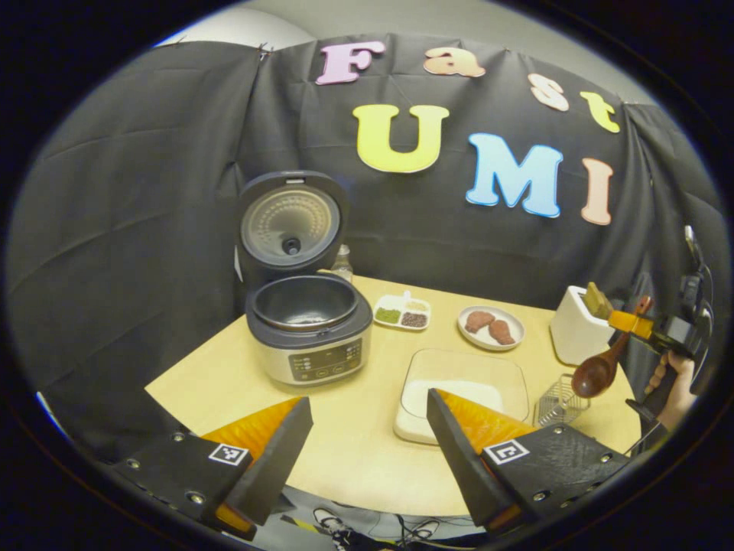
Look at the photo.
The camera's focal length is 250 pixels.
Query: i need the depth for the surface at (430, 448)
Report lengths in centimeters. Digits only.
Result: 33.5
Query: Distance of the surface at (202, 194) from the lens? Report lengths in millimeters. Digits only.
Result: 862
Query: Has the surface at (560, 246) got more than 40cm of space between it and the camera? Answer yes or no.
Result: yes
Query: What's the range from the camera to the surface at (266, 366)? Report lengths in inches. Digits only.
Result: 17.1
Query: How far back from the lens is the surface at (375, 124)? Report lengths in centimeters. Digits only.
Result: 80.9
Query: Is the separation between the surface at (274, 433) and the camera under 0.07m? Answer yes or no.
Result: no
